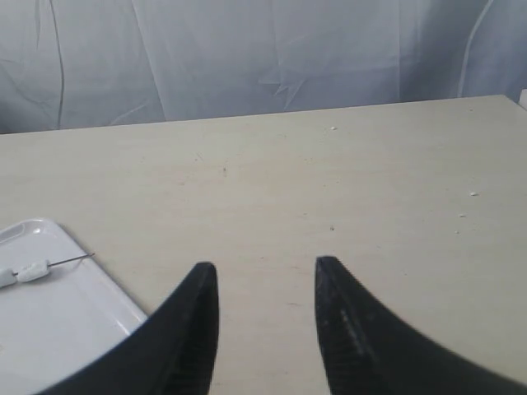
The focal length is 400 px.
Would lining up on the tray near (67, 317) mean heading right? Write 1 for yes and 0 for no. 0
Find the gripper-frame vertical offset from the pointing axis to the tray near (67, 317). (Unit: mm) 159 mm down
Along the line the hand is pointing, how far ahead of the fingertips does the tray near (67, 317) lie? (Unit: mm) 190 mm
